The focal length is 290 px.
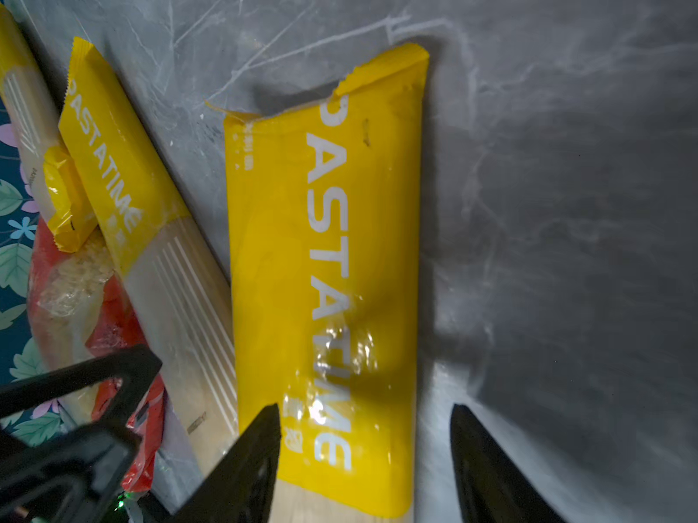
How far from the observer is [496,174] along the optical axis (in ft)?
0.29

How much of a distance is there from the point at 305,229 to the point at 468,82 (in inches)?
2.74

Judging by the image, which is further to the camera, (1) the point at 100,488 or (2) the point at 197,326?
(2) the point at 197,326

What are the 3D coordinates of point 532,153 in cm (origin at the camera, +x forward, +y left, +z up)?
(8.3, -5.4, 3.0)

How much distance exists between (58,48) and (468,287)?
42.1cm

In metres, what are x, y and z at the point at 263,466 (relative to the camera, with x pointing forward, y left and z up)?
(0.080, 0.022, -0.051)

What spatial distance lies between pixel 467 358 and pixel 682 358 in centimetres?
5.5

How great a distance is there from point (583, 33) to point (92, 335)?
31.6 centimetres

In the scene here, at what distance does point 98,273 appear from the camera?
25.7 cm

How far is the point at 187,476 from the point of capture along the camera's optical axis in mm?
263

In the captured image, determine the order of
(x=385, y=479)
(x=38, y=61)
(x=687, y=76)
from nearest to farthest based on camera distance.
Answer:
(x=687, y=76) < (x=385, y=479) < (x=38, y=61)

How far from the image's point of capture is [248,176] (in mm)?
115

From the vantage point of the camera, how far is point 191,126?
18.3 cm

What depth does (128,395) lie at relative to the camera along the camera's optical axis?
5.53 inches

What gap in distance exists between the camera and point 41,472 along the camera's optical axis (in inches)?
3.28

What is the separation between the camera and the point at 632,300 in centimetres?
7.6

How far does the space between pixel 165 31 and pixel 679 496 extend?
0.30m

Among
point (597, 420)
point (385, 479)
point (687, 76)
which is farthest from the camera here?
point (385, 479)

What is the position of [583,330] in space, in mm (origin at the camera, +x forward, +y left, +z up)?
(83, -69, -19)

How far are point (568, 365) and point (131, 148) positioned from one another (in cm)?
25.9

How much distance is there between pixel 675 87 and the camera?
0.07 meters

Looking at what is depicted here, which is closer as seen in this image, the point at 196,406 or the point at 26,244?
the point at 196,406

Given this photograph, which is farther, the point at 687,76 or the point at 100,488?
the point at 100,488
